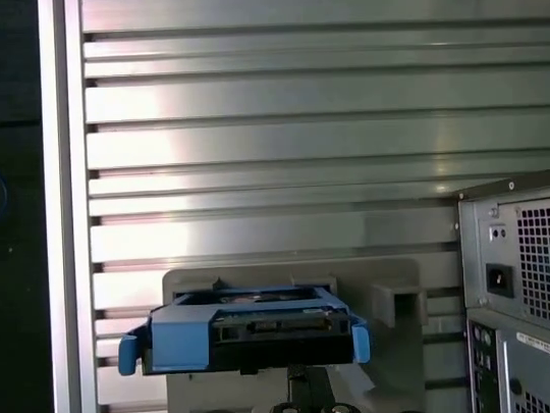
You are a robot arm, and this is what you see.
Measured in 3D, the distance from the spot at pixel x=374, y=68 to the spot at pixel x=11, y=208 is 45.8 inches.
The depth of the spot at pixel x=444, y=177 is 13.9 inches.
The spot at pixel x=352, y=17 and the spot at pixel x=11, y=208 differ in depth, and the closer of them is the spot at pixel x=352, y=17.
The image puts the spot at pixel x=19, y=280 at a depth of 44.7 inches.
Looking at the spot at pixel x=0, y=172 and the spot at pixel x=323, y=9, what sits nearer the lens is the spot at pixel x=323, y=9.
The range from the camera to the spot at pixel x=374, y=68 is 14.1 inches.
